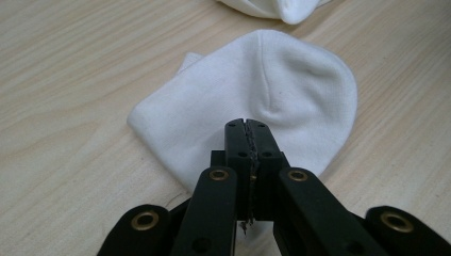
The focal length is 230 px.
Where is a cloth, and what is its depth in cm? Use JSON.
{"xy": [271, 80], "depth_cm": 10.7}
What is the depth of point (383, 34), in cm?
15.8
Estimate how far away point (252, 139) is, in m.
0.084
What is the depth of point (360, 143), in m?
0.120
